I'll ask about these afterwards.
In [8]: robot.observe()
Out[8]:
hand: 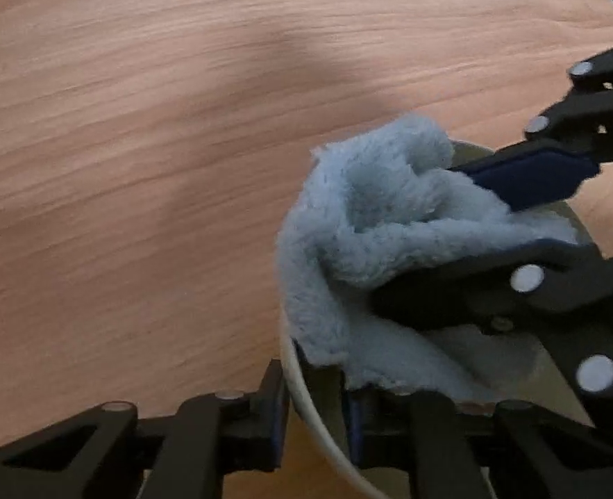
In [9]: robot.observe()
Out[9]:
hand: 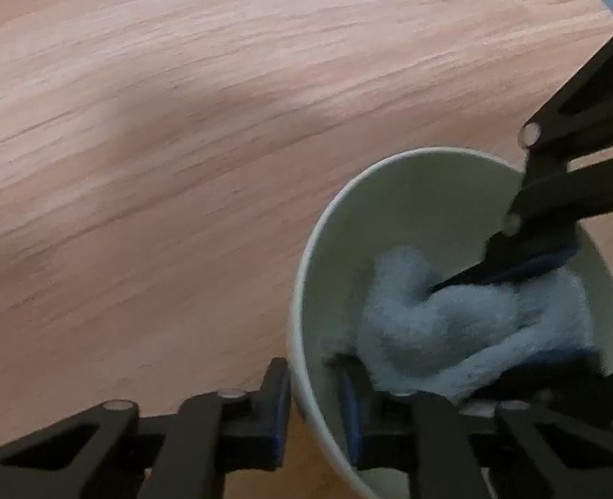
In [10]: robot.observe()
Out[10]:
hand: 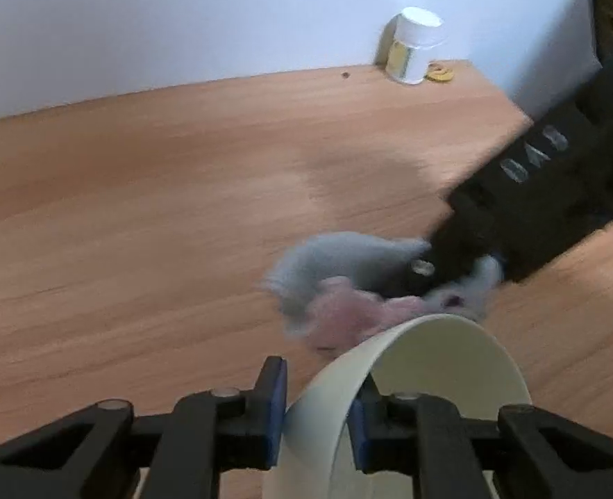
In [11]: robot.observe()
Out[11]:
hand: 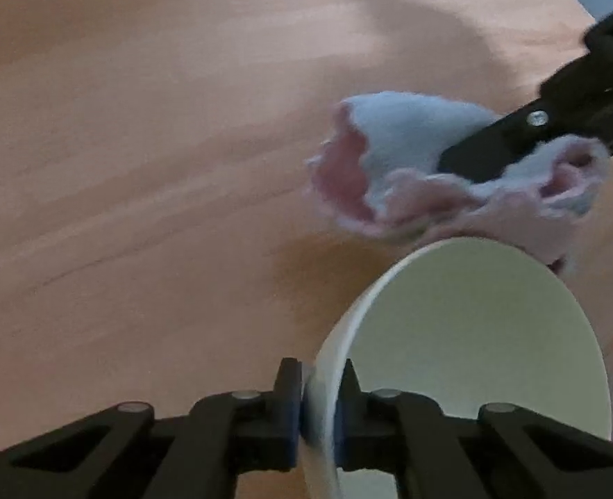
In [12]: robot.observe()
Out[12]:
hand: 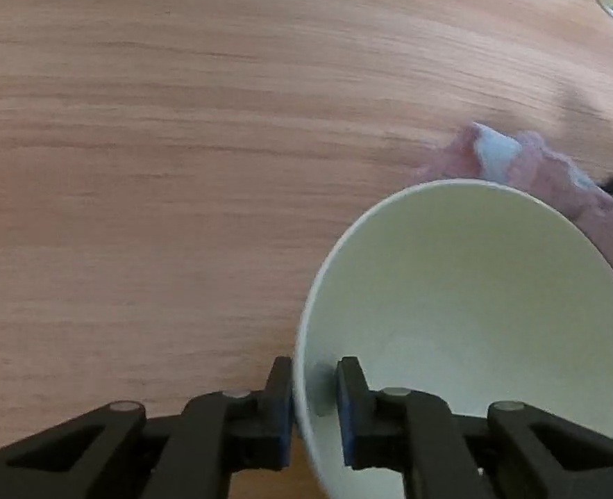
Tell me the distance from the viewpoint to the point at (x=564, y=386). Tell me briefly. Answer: About 15.9 cm.
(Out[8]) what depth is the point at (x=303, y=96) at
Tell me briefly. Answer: Maybe 22.5 cm.
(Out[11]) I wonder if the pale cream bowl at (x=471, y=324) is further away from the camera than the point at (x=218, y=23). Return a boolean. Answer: false
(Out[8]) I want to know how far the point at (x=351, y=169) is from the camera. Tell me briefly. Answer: Roughly 11.2 cm.
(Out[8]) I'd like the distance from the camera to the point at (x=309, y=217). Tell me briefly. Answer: It's 10.7 cm away.
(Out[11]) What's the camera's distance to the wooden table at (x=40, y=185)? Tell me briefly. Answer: It's about 20.9 cm away.
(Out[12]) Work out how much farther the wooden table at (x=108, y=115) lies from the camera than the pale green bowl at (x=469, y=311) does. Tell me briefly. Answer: The wooden table at (x=108, y=115) sits 2.9 cm further back.
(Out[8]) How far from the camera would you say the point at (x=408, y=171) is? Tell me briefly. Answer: Around 11.8 cm.
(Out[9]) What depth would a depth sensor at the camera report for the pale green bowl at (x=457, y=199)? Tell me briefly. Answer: I'd estimate 17.3 cm.
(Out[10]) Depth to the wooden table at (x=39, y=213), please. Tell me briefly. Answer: Roughly 31.2 cm.
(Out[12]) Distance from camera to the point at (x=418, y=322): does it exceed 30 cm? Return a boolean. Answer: false
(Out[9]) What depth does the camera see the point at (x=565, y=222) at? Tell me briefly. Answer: The point at (x=565, y=222) sits about 14.3 cm away.
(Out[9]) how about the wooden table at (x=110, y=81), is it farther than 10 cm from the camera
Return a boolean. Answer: true
